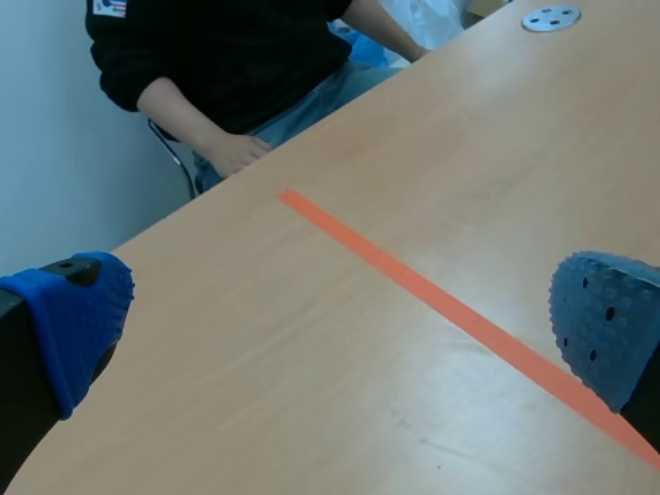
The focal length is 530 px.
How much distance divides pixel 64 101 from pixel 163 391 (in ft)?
2.269

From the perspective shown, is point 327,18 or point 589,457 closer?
point 589,457

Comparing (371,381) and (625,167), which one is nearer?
(371,381)

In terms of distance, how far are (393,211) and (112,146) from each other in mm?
692

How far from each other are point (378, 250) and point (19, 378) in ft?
1.438

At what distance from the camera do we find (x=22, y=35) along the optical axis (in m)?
0.836

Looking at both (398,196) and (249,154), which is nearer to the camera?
(398,196)

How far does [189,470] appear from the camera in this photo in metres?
0.386

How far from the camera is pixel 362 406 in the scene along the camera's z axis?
0.391 meters

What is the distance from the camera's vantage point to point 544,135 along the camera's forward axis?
572 mm

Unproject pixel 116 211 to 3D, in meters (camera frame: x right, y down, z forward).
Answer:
(-0.433, -0.074, 1.054)

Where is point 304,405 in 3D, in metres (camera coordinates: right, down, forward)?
(-0.020, 0.121, 0.404)

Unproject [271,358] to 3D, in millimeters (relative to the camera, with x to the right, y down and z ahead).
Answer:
(-49, 93, 444)

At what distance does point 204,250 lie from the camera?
0.577 metres

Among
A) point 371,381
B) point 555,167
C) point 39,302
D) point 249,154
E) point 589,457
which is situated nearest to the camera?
point 39,302

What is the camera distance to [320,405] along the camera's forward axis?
0.400 m

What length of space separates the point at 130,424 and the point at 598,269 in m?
0.420

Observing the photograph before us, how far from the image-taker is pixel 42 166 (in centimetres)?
91.7

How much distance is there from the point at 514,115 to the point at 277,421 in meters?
0.434

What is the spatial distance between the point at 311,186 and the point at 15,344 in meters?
0.544

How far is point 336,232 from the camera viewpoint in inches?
21.38

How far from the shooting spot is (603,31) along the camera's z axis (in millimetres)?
700

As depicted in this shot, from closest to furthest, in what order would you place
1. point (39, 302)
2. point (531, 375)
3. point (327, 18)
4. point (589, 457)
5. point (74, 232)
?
point (39, 302), point (589, 457), point (531, 375), point (74, 232), point (327, 18)
